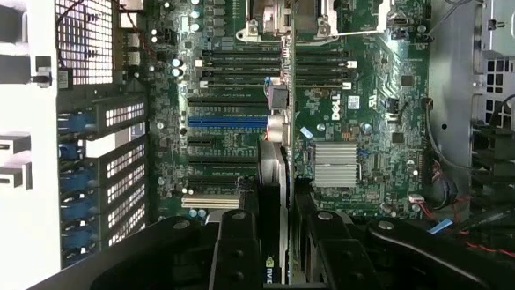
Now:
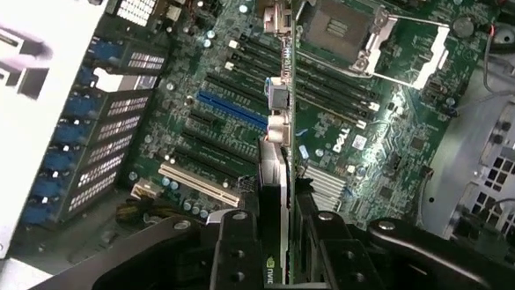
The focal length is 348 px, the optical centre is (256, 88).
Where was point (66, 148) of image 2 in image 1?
[82, 223]
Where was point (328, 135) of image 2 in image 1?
[322, 108]
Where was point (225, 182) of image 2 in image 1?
hidden
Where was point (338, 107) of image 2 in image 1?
[320, 78]
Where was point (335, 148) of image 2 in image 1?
[334, 117]
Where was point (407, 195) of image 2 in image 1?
[418, 132]
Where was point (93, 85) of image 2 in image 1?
[82, 156]
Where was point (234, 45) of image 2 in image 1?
[200, 63]
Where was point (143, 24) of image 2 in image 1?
[109, 80]
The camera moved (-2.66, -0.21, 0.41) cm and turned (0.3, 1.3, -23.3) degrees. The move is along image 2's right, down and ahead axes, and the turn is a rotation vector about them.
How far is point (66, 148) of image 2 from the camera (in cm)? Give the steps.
Same point in image 1: (82, 223)
Lens distortion: small
Corrected for the turn = (82, 223) rotated by (-0.3, -1.3, 23.3) degrees = (32, 144)
Shift in x = 32 - 66 = -34 px
Pixels from centre = 32 - 256 = -224 px
Depth = (focal length · move right - pixels from centre · move ahead) / shift = (348 · (-2.66) - (-224) · 0.41) / (-34) = (-925.68 - (-91.84)) / (-34) = -833.84 / (-34) = 24.5 cm
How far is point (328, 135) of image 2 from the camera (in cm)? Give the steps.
Same point in image 1: (322, 108)
Lens distortion: small
Corrected for the turn = (322, 108) rotated by (-0.3, -1.3, 23.3) degrees = (301, 133)
Shift in x = 301 - 328 = -27 px
Pixels from centre = 301 - 256 = 45 px
Depth = (focal length · move right - pixels from centre · move ahead) / shift = (348 · (-2.66) - 45 · 0.41) / (-27) = (-925.68 - 18.45) / (-27) = -944.13 / (-27) = 35.0 cm
